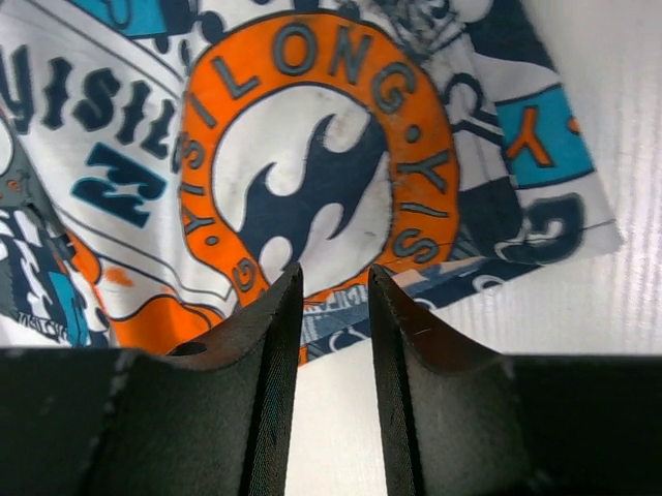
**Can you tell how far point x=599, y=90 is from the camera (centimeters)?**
14.7 cm

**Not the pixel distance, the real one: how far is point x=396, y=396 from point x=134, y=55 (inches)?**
8.3 in

